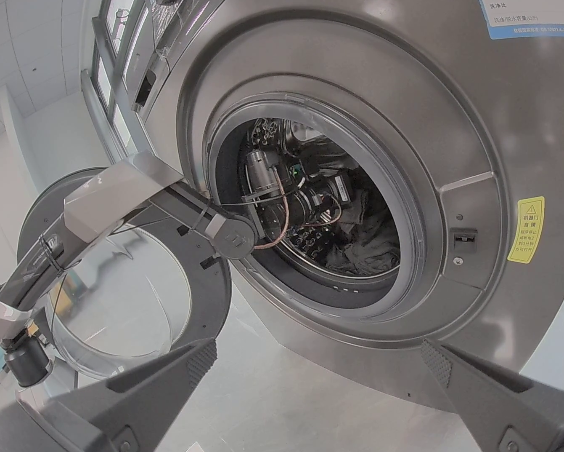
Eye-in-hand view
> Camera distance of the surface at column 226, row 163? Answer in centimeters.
about 30.8 cm
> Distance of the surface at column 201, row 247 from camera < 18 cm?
no
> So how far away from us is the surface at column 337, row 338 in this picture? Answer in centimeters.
about 35.5 cm
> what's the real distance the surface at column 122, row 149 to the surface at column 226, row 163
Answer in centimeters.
about 351.8 cm
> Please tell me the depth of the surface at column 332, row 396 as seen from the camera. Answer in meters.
about 0.448 m
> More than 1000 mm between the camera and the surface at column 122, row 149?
yes
